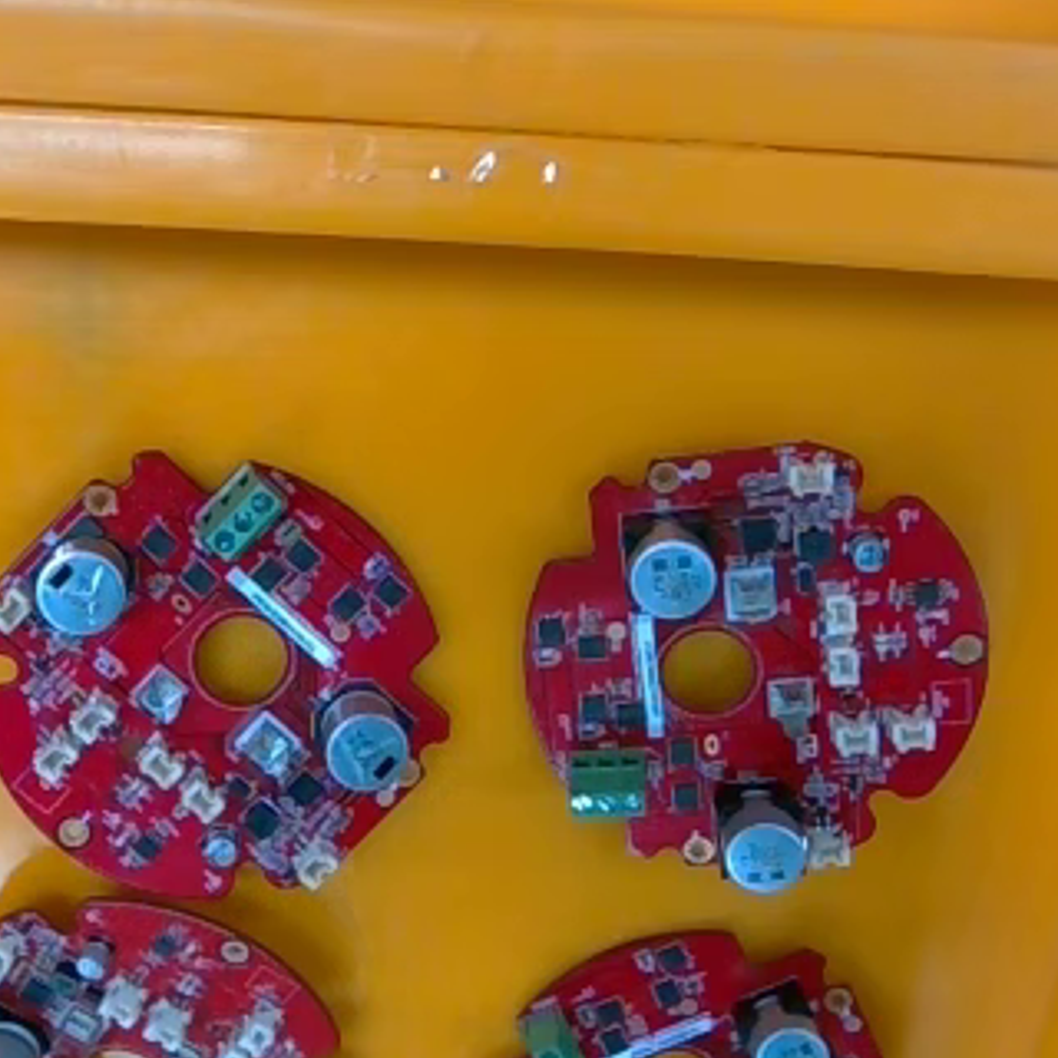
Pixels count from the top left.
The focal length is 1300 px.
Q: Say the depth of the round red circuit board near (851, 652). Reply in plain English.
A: Measured from the camera, the round red circuit board near (851, 652) is 0.251 meters away.
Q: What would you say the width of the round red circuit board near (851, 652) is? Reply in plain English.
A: Measured across, the round red circuit board near (851, 652) comes to 0.087 meters.
